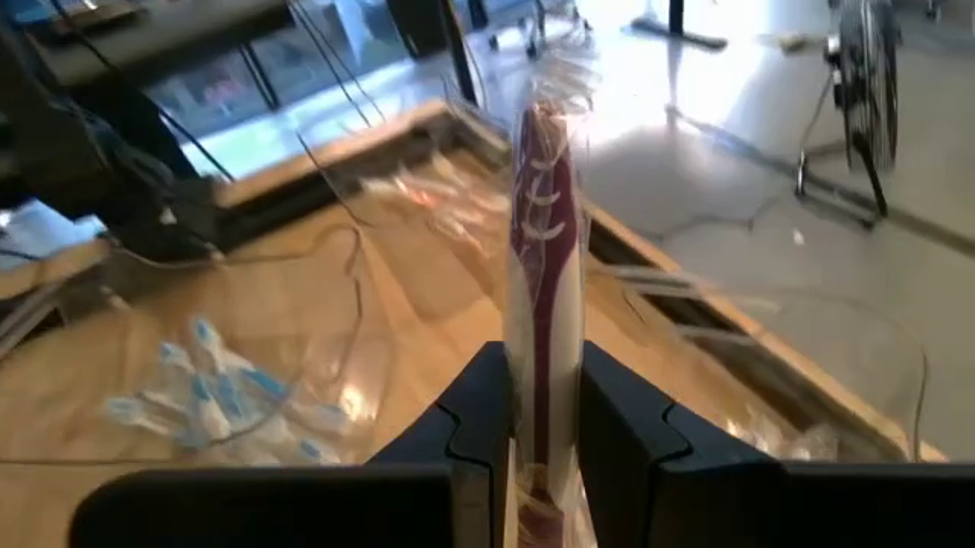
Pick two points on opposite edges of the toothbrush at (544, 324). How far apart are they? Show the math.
Real size ≈ 1.4 cm
Endpoints: (505, 324), (582, 324)
Apparent size = 582 − 505 = 77 px
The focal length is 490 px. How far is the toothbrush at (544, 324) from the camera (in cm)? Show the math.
Distance from the camera = focal length × real size ÷ apparent size = 490 × 1.4 ÷ 77 = 8.9 cm
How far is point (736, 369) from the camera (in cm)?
31.4
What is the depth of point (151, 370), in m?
0.430
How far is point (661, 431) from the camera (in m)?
0.065
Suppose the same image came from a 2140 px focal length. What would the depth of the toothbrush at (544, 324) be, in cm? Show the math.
Distance from the camera = focal length × real size ÷ apparent size = 2140 × 1.4 ÷ 77 = 38.9 cm
